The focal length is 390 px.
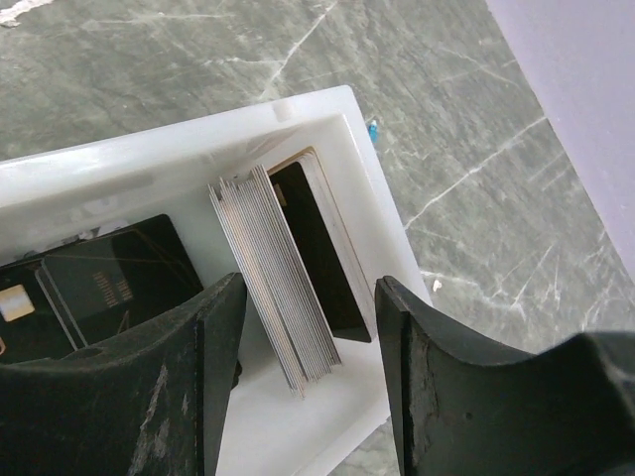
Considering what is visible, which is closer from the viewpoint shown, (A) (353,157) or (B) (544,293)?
(A) (353,157)

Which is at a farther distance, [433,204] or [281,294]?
[433,204]

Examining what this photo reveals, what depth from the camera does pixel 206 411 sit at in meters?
0.103

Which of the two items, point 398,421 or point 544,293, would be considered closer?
point 398,421

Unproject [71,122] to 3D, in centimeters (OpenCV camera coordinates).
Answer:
(-10.8, -4.8, 16.5)

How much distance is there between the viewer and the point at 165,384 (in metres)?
0.077

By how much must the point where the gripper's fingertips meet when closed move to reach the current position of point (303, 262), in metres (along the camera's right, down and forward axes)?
(-0.006, -0.005, 0.022)

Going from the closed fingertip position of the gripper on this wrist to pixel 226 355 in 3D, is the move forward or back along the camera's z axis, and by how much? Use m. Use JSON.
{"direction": "back", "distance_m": 0.025}

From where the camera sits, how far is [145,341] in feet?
0.277

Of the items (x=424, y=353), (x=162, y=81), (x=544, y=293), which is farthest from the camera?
(x=544, y=293)

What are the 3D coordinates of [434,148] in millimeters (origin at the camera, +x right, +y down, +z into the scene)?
(83, -67, 298)

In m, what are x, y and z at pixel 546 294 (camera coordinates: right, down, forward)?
(0.209, 0.056, 0.366)

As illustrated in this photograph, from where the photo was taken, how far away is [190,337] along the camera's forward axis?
9.2 cm

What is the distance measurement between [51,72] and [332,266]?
145mm

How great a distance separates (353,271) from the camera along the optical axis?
0.538 feet

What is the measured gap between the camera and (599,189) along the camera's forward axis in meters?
0.445

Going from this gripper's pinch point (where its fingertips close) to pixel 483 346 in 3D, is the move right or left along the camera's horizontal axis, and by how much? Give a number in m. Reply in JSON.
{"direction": "right", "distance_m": 0.034}

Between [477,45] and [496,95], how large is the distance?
0.048 m

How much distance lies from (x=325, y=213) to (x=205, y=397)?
85 mm

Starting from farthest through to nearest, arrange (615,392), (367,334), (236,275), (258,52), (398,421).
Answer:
(258,52) → (367,334) → (236,275) → (398,421) → (615,392)

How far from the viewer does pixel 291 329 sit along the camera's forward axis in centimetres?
15.2

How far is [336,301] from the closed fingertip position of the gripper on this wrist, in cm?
2.5

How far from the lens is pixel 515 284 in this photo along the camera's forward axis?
0.338 meters

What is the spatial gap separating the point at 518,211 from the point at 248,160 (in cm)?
29.0

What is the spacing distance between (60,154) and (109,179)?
13mm

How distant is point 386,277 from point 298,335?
0.139 feet

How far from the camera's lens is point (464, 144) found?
1.051 feet
